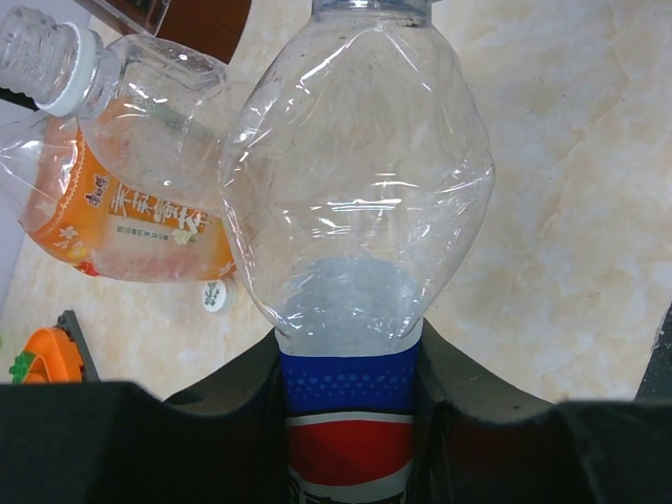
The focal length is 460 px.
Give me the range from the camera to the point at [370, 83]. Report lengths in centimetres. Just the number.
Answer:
9.0
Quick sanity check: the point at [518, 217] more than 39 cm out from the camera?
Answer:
no
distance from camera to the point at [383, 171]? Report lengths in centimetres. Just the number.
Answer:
9.0
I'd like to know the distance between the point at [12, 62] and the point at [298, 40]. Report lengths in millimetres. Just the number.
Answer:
106
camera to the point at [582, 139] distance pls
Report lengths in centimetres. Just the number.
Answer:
23.3
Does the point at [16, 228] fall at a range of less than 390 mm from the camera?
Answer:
no
